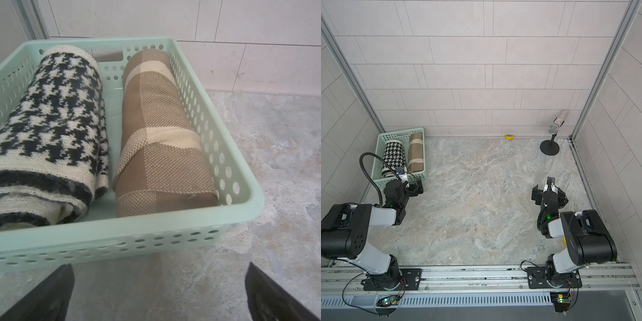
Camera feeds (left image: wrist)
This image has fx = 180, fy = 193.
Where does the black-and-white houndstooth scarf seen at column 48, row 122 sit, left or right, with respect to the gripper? Left.
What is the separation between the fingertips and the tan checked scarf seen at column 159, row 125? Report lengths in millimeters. Roughly 122 mm.
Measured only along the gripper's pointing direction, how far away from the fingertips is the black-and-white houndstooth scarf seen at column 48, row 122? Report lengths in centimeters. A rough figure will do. Roughly 11 cm.
